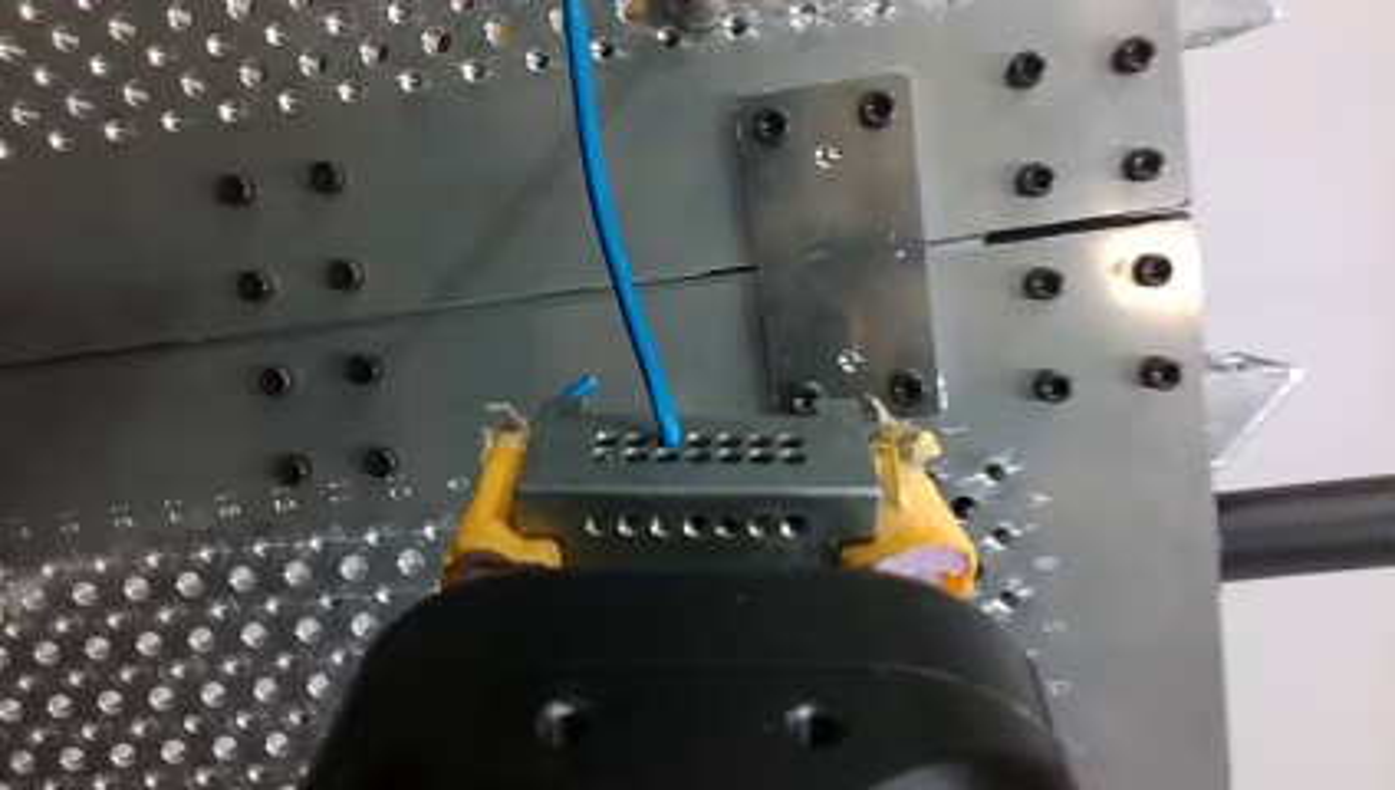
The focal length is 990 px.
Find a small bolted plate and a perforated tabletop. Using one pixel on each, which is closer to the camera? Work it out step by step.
Small bolted plate: at (840, 248), depth ≈ 31.4 cm
Perforated tabletop: at (166, 409), depth ≈ 34.8 cm
Comparison: 31.4 < 34.8
Closer to the camera: small bolted plate
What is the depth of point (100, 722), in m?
0.358
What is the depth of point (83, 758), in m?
0.359
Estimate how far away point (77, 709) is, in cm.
35.8
